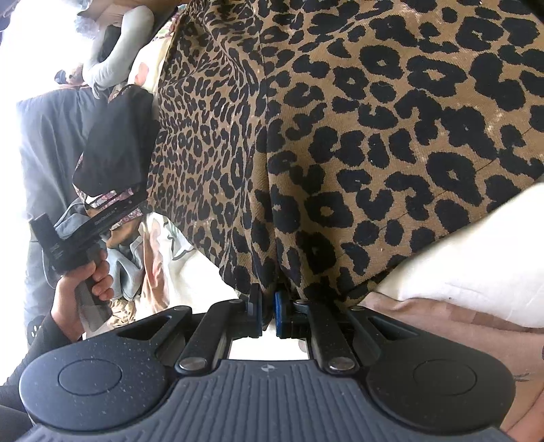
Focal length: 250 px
**Could you check if the spot at pixel (348, 401) is closer to the camera than 6 centimetres?**
yep

**Can you tell how much farther the camera is from the spot at pixel (112, 253) than from the spot at pixel (358, 87) (cm)? Number only.**
38.6

**Tell which is farther away: the spot at pixel (340, 174) or the spot at pixel (96, 238).**
spot at pixel (96, 238)

**What's the depth of the spot at pixel (153, 272) in this frame (cm)? Number only.**
43.0

**Distance from camera to the spot at pixel (123, 223): does it exceed 20 centimetres?**
yep

